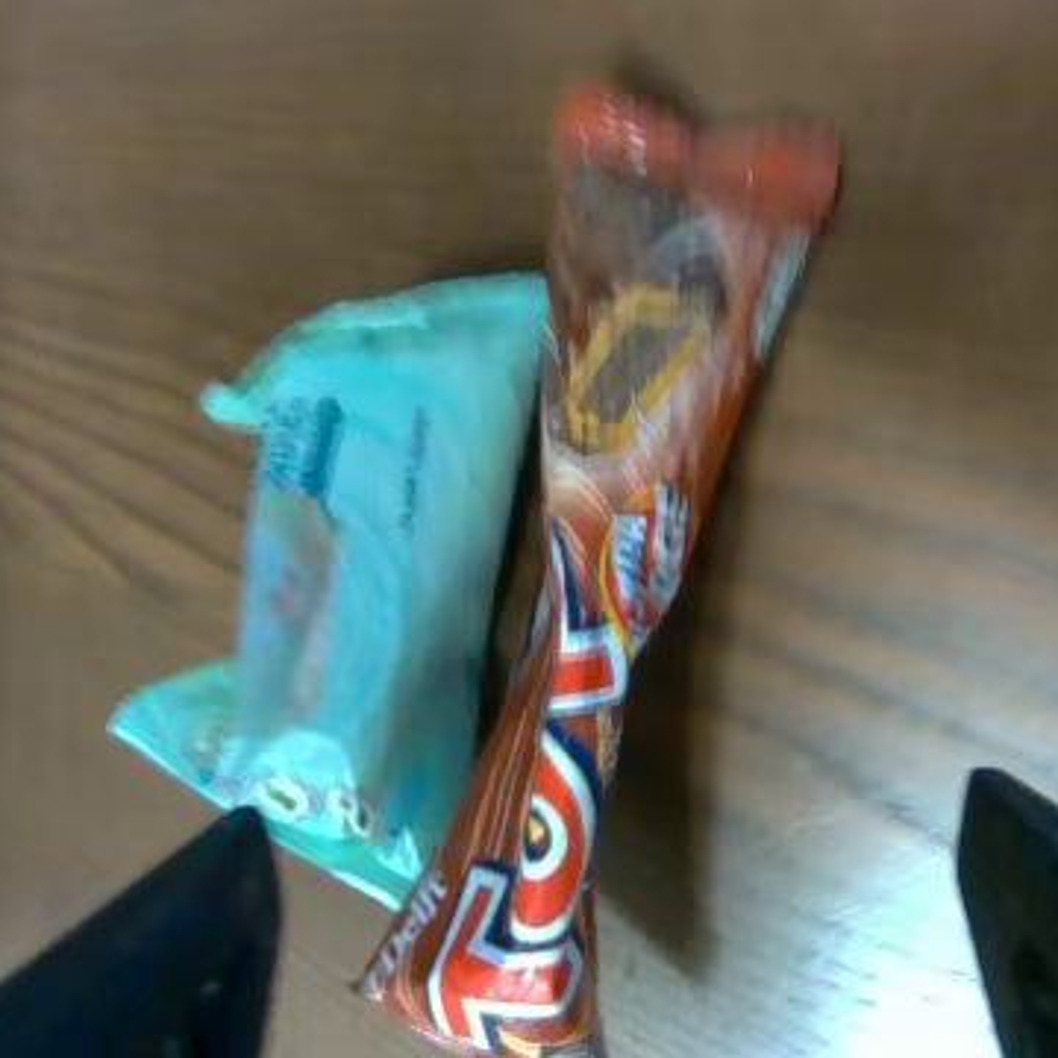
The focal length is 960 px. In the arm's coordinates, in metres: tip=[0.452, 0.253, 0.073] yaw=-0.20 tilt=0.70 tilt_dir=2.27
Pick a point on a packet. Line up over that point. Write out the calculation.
Packet: pixel (695, 207)
Going straight down, the gripper lands at: (847, 727)
Error right in the picture ≈ -0.022 m
Error up in the picture ≈ 0.086 m
Picture right, in the arm's axes = (cos(yaw), sin(yaw)) = (cos(-0.20), sin(-0.20)) = (0.980, -0.199)
Picture up, in the arm's axes = (-sin(yaw), cos(yaw)) = (0.199, 0.980)
Move = error right × picture right + error up × picture up = -0.022 × (0.980, -0.199) + 0.086 × (0.199, 0.980) = (-0.004, 0.089) m
Goal = tip + move = (0.452, 0.253) + (-0.004, 0.089) = (0.448, 0.342) m
Length of the move = √((-0.004)² + 0.089²) = 0.089 m
Lined up to begin with (within 0.02 m)? 0.089 ≥ 0.02, so no
